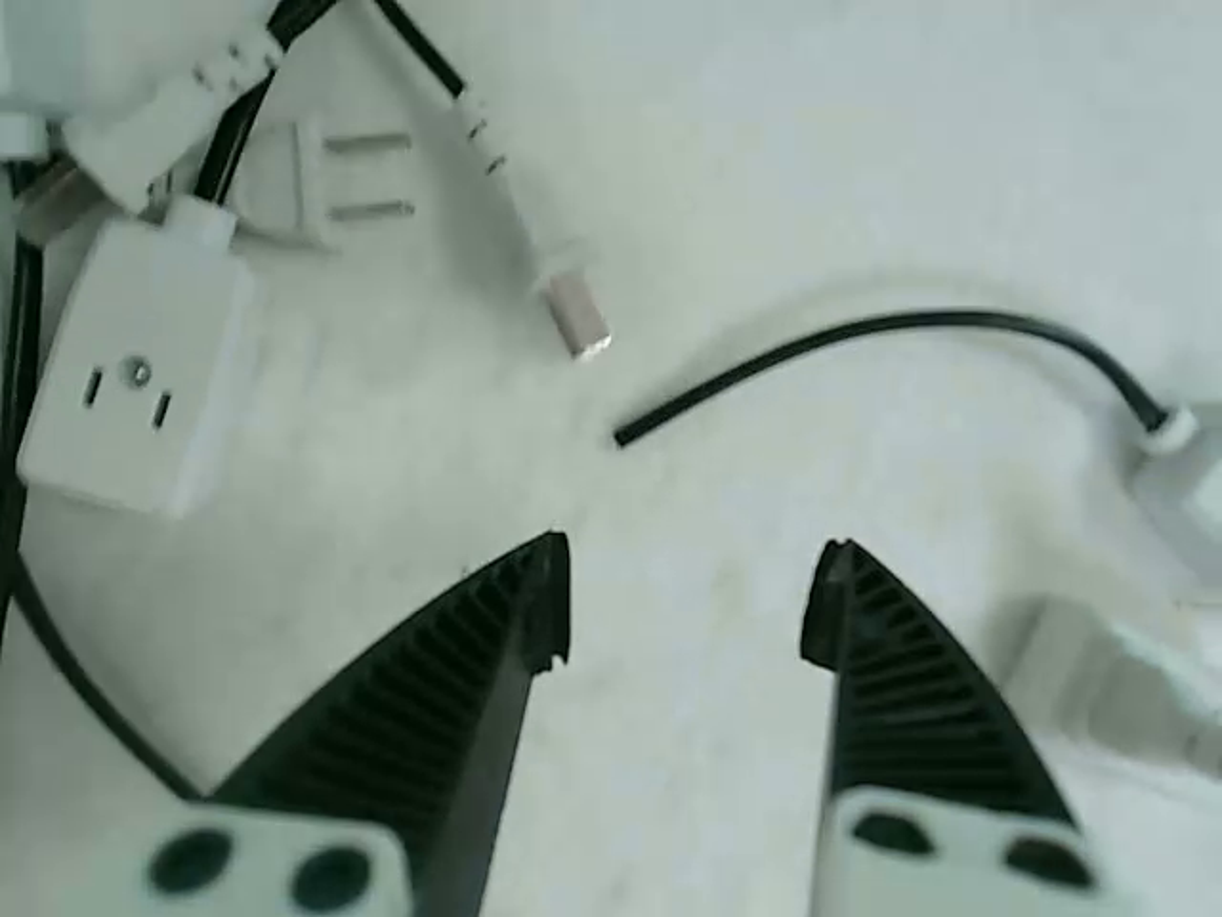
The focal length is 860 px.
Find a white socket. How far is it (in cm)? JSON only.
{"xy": [123, 390], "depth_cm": 15.9}
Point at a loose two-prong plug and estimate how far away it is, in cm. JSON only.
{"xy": [285, 186], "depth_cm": 17.5}
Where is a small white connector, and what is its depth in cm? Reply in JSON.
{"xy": [560, 304], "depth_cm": 17.8}
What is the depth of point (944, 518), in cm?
19.5
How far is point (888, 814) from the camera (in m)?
0.078
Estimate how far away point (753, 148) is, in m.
0.184
